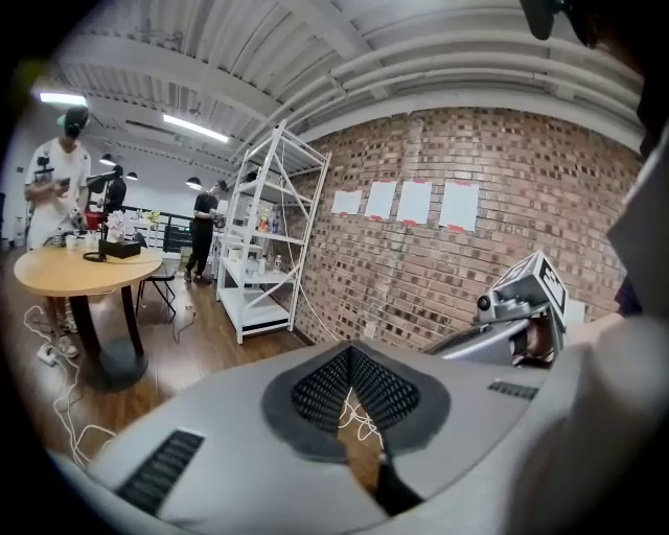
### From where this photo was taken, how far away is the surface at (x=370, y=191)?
approximately 1165mm

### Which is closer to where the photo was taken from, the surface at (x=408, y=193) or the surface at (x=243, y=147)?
the surface at (x=408, y=193)

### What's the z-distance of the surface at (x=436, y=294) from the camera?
approximately 845mm

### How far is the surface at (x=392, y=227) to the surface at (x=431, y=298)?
approximately 526mm

